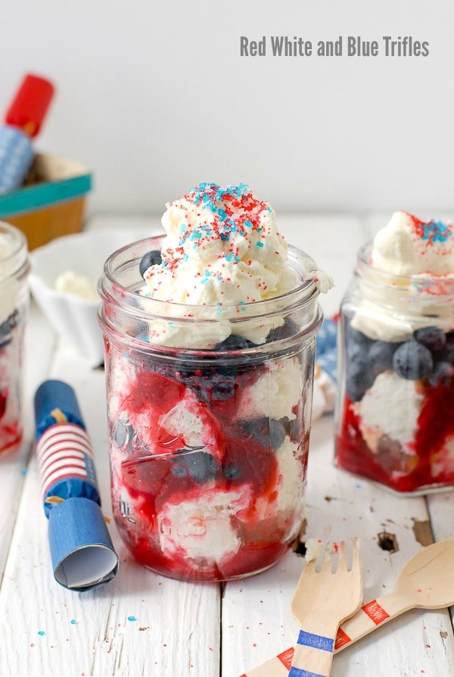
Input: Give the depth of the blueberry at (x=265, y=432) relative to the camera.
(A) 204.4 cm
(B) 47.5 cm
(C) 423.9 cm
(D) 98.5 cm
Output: (B) 47.5 cm
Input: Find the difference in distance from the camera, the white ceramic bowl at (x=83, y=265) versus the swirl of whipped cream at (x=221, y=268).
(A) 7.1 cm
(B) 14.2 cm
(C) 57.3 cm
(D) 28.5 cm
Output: (D) 28.5 cm
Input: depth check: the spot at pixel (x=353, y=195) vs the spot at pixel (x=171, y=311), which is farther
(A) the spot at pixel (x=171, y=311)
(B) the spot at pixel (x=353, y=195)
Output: (B) the spot at pixel (x=353, y=195)
